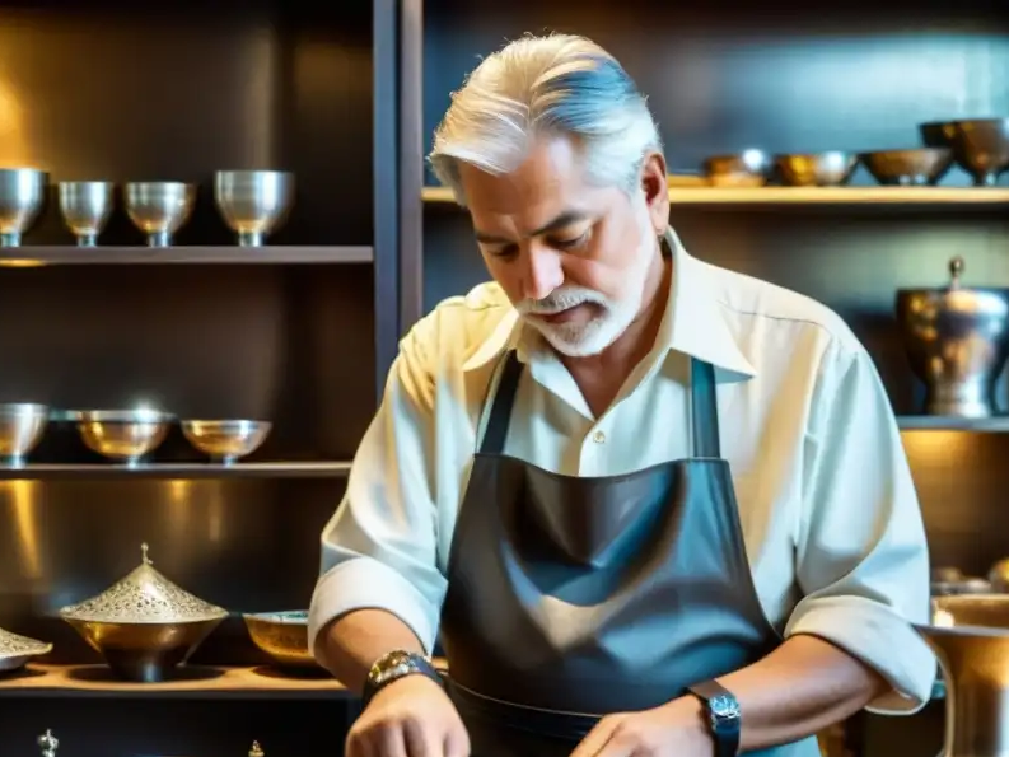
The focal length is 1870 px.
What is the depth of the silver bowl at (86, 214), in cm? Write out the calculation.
Endpoints: (85, 180), (85, 247)
Real size ≈ 14.5 cm
Size in the image = 247 - 180 = 67 px
Distance = focal length · real size / size in the image = 1870 · 14.5 / 67 = 404.7 cm
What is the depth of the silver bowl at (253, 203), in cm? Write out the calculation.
Endpoints: (214, 200), (293, 200)
Real size ≈ 16.7 cm
Size in the image = 293 - 214 = 79 px
Distance = focal length · real size / size in the image = 1870 · 16.7 / 79 = 395.3 cm
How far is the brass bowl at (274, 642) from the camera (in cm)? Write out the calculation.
Endpoints: (242, 616), (308, 616)
Real size ≈ 14.0 cm
Size in the image = 308 - 242 = 66 px
Distance = focal length · real size / size in the image = 1870 · 14.0 / 66 = 396.7 cm
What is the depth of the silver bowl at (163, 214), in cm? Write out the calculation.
Endpoints: (122, 200), (195, 200)
Real size ≈ 15.7 cm
Size in the image = 195 - 122 = 73 px
Distance = focal length · real size / size in the image = 1870 · 15.7 / 73 = 402.2 cm
